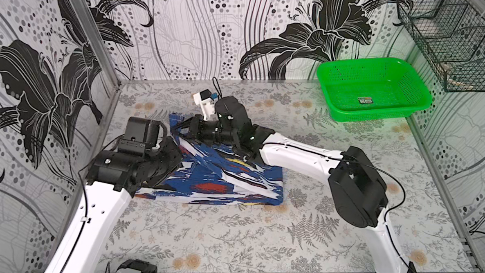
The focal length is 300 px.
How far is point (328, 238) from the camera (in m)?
0.845
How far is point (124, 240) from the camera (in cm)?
84.8
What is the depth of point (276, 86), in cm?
122.3
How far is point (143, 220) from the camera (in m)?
0.882
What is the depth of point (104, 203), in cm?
45.5
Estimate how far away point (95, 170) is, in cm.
49.2
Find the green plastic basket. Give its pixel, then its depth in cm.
(351, 91), 119.4 cm
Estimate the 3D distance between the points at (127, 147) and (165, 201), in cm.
42.1
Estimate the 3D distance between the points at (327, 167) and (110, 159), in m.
0.384
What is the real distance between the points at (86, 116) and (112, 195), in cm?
70.9
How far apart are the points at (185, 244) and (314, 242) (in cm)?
36.1
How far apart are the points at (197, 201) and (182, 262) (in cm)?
16.9
